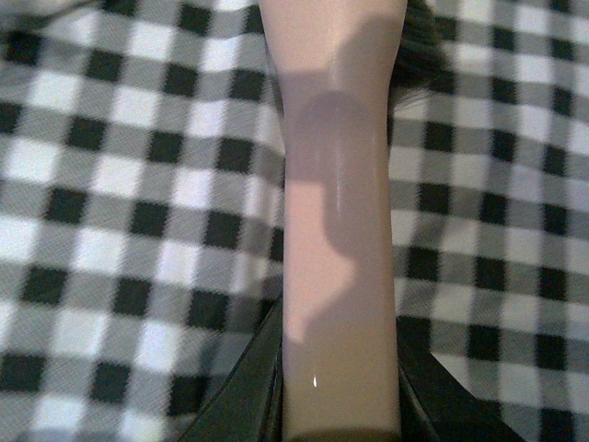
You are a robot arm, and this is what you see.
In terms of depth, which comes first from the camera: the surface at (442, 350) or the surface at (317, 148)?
surface at (317, 148)

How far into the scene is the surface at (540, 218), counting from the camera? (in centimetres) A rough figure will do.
12

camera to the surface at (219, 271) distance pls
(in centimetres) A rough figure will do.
11

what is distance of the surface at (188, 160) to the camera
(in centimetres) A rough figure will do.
11

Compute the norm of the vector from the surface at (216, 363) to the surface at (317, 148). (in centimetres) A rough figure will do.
6

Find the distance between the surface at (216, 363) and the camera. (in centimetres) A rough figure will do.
10

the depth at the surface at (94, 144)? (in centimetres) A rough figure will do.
11

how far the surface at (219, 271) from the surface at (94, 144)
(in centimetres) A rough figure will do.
5

